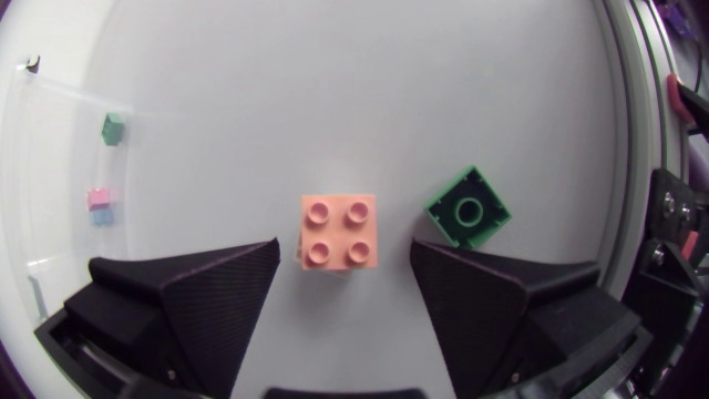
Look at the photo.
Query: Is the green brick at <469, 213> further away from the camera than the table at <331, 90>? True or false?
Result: False
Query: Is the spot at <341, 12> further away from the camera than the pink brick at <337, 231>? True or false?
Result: True
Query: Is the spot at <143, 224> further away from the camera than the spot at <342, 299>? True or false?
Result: True
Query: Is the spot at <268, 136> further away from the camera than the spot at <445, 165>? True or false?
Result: True
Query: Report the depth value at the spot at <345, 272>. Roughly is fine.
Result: Roughly 143 millimeters
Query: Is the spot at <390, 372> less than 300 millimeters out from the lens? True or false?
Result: True
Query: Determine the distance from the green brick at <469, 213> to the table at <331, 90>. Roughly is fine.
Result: Roughly 103 millimeters
